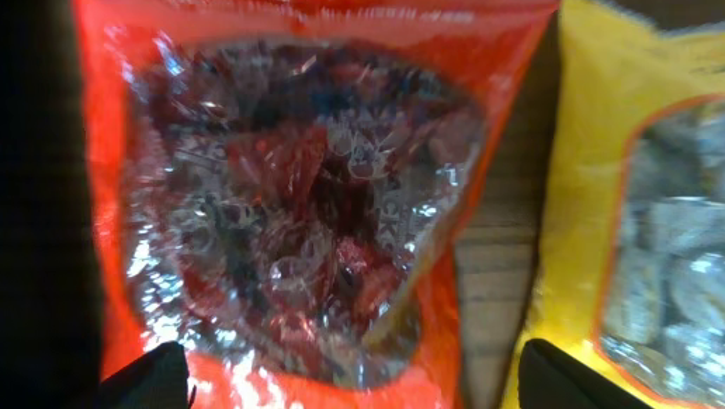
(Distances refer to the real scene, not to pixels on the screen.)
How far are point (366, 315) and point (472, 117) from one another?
5.0 centimetres

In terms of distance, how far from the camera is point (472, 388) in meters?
0.143

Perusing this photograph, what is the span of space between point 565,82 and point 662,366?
7.4 cm

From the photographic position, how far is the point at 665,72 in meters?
0.108

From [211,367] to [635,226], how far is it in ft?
0.345

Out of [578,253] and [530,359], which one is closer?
[530,359]

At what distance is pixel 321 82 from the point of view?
9.4 centimetres

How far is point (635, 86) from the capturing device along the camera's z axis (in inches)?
4.23

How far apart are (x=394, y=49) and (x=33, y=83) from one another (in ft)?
0.330

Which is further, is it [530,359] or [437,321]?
[437,321]

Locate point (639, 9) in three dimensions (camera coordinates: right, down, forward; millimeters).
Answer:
(75, -53, 126)

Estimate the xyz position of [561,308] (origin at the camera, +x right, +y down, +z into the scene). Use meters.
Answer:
(0.050, 0.026, 0.116)

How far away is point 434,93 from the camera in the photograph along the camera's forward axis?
9.7 cm

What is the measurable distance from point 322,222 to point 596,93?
7.1 centimetres

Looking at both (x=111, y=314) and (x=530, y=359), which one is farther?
(x=111, y=314)

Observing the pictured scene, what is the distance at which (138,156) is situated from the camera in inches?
3.86

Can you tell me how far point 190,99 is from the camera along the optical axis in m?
0.095

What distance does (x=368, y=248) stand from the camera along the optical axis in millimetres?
102

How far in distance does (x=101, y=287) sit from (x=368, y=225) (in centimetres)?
8.7

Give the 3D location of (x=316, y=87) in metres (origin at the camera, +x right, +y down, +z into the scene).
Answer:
(-0.010, -0.024, 0.094)

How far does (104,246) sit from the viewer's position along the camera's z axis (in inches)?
4.09
